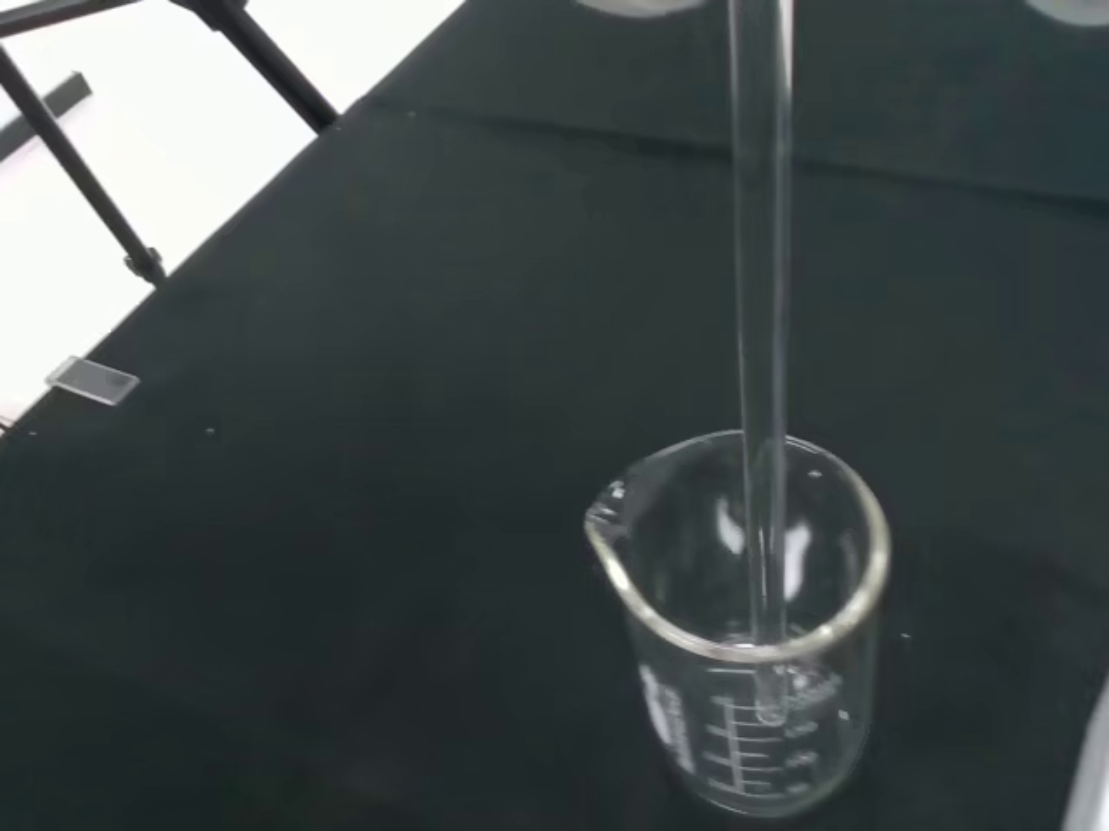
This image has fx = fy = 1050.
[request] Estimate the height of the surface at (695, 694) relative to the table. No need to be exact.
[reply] Its height is 7 centimetres.
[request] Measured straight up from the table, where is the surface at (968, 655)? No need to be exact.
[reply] It's 0 centimetres up.
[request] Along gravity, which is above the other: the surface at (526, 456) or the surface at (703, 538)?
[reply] It's the surface at (703, 538).
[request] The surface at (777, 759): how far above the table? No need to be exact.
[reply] Its height is 4 centimetres.
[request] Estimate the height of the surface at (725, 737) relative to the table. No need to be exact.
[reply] It's 5 centimetres up.
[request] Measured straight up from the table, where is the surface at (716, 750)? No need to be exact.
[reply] Its height is 4 centimetres.
